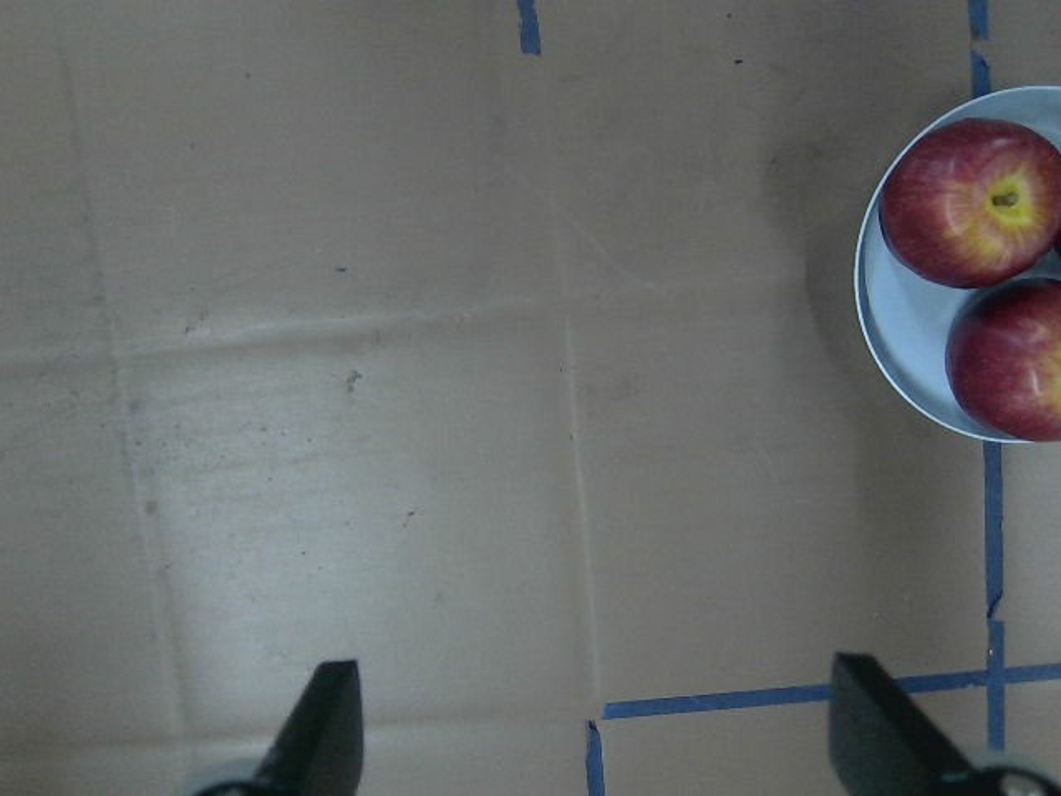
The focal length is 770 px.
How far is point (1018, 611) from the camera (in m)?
0.441
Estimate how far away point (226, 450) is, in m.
0.434
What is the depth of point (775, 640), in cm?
44.5
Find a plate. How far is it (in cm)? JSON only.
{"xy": [907, 310], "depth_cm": 41.1}
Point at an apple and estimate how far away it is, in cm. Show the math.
Position in the image: (970, 199)
Edges: (969, 120), (969, 287)
Apparent size = 287 - 120 = 167 px
Actual size: about 7.6 cm
Distance from the camera = focal length * actual size / apparent size = 770 * 7.6 / 167 = 35.0 cm
